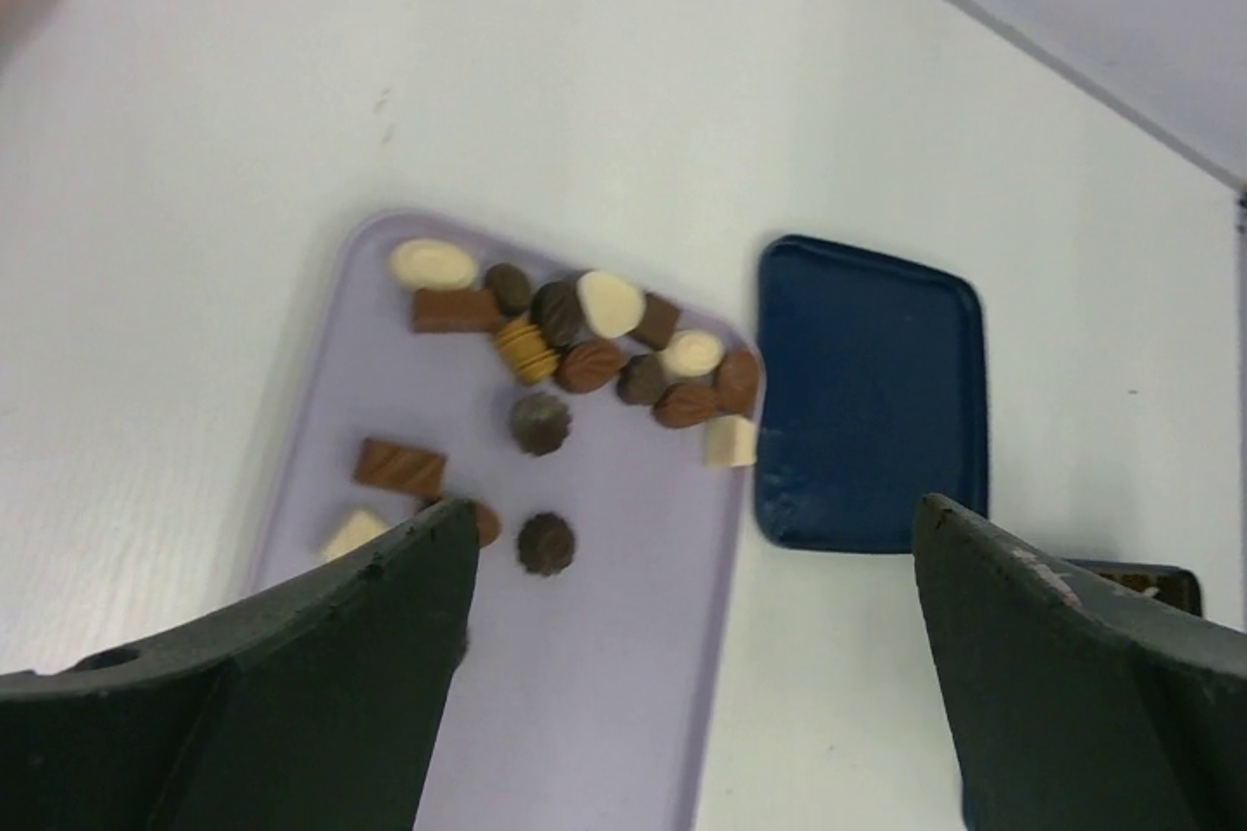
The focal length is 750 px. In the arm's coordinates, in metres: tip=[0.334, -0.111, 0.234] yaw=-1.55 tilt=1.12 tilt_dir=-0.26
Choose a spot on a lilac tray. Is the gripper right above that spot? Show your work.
Lilac tray: at (570, 740)
Where the gripper would land: (457, 529)
Error right in the picture ≈ 0.057 m
Error up in the picture ≈ -0.099 m
Picture right, in the arm's axes = (cos(yaw), sin(yaw)) = (cos(-1.55), sin(-1.55)) = (0.021, -1.000)
Picture up, in the arm's axes = (-sin(yaw), cos(yaw)) = (1.000, 0.021)
Move = error right × picture right + error up × picture up = 0.057 × (0.021, -1.000) + (-0.099) × (1.000, 0.021) = (-0.098, -0.059) m
New position = tip + move = (0.334, -0.111) + (-0.098, -0.059) = (0.236, -0.170) m
Distance to move = √((-0.098)² + (-0.059)²) = 0.114 m
Lined up (within 0.02 m)? 0.114 ≥ 0.02, so no
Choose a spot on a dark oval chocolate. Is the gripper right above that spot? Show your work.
Dark oval chocolate: at (688, 407)
Where the gripper would land: (457, 529)
Error right in the picture ≈ 0.108 m
Error up in the picture ≈ 0.062 m
Picture right, in the arm's axes = (cos(yaw), sin(yaw)) = (cos(-1.55), sin(-1.55)) = (0.021, -1.000)
Picture up, in the arm's axes = (-sin(yaw), cos(yaw)) = (1.000, 0.021)
Move = error right × picture right + error up × picture up = 0.108 × (0.021, -1.000) + 0.062 × (1.000, 0.021) = (0.064, -0.107) m
New position = tip + move = (0.334, -0.111) + (0.064, -0.107) = (0.398, -0.218) m
Distance to move = √(0.064² + (-0.107)²) = 0.125 m
Lined up (within 0.02 m)? 0.125 ≥ 0.02, so no
